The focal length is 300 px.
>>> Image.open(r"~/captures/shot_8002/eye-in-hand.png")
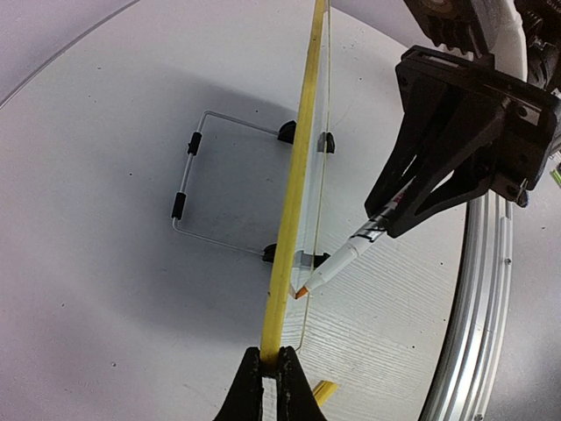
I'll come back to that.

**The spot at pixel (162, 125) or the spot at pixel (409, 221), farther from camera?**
the spot at pixel (162, 125)

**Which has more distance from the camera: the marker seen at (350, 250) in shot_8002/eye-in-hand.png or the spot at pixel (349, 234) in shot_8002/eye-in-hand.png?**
the spot at pixel (349, 234) in shot_8002/eye-in-hand.png

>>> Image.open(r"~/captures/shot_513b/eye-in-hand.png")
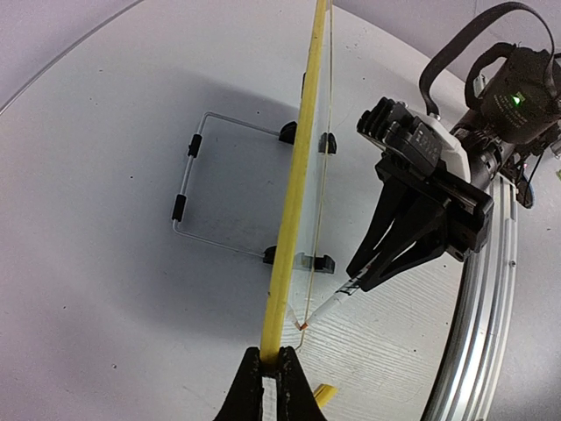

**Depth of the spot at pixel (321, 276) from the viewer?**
around 12.2in

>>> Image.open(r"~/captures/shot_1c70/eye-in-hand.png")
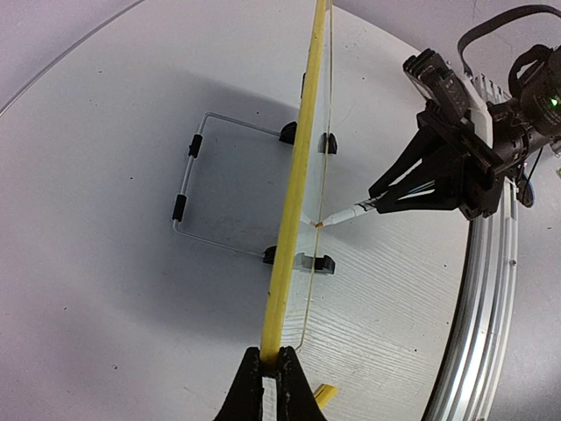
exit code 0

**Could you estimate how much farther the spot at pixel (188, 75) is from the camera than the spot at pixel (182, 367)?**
around 5.8in

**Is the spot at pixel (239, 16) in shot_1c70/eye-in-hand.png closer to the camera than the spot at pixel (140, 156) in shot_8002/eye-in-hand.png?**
no

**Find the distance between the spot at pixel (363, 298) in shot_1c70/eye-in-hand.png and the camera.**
around 12.2in

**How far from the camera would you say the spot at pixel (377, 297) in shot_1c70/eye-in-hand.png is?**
around 12.3in

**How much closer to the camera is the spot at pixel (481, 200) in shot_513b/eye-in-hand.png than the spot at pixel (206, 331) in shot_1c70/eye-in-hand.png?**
3.9in

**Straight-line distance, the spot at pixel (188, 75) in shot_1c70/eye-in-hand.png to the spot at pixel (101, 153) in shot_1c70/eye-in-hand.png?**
around 6.7in

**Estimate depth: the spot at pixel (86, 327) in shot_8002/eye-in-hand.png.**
around 9.3in

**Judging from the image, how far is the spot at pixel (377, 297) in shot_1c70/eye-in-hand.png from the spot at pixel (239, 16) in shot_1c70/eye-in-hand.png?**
around 20.5in

